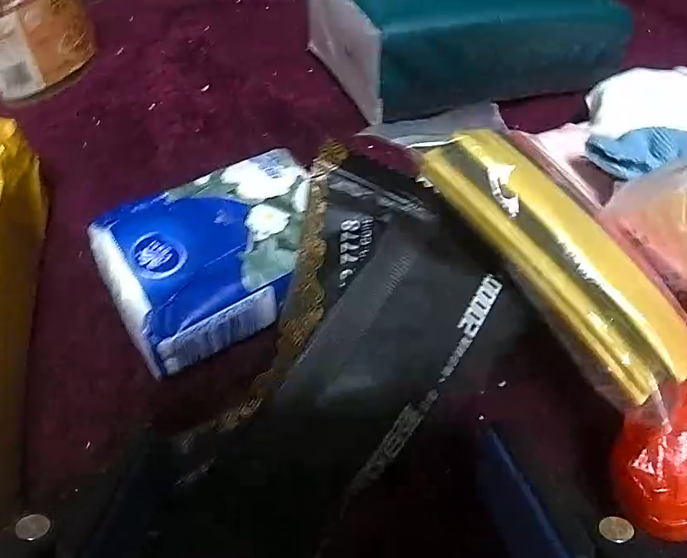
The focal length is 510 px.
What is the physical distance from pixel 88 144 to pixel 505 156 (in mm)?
203

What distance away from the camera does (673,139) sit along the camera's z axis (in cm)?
13.5

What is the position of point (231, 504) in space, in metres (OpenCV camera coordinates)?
(-0.023, 0.048, 0.097)

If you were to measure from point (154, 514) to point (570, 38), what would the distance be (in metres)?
0.24

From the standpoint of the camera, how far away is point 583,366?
0.11m

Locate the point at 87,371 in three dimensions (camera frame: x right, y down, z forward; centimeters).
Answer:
(-8.4, 3.0, 14.9)

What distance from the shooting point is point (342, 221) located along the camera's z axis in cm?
12.9

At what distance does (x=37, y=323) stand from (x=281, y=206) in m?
0.10

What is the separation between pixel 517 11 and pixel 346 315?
16.1cm

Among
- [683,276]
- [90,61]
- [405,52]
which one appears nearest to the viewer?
[683,276]

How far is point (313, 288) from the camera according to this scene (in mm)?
128

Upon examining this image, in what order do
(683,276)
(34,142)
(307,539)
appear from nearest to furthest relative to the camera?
(307,539), (683,276), (34,142)

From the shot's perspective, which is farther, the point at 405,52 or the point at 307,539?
the point at 405,52

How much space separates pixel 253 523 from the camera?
0.315ft

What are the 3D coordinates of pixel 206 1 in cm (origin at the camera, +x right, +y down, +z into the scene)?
(-9.9, -20.6, 32.3)

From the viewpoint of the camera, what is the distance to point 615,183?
14.2 centimetres

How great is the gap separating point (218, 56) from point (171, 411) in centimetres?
20.9

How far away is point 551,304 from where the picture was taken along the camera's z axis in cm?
10.9

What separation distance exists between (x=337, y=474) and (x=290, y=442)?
1.2 centimetres

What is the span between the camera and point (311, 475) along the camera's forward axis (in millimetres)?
100

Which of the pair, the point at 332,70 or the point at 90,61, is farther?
the point at 90,61

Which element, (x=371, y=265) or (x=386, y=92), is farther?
(x=386, y=92)

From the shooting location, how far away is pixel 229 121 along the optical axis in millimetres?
224
